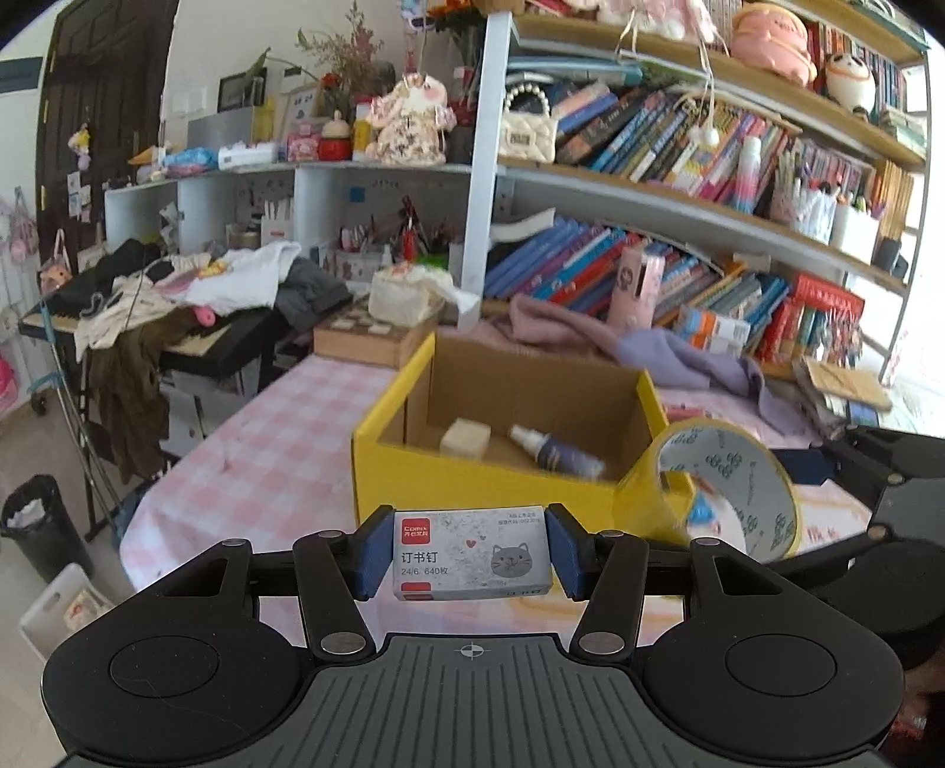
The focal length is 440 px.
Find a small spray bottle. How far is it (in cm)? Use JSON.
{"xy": [556, 454], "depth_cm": 45.5}
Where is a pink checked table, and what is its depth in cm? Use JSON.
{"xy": [266, 461], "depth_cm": 43.2}
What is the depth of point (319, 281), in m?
0.795
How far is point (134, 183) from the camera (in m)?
0.906
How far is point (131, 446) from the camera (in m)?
0.743
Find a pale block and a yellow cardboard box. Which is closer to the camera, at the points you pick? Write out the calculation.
Pale block: pixel (465, 439), depth ≈ 46.0 cm
Yellow cardboard box: pixel (473, 482), depth ≈ 28.7 cm
Compare the depths: 28.7 < 46.0
Answer: yellow cardboard box
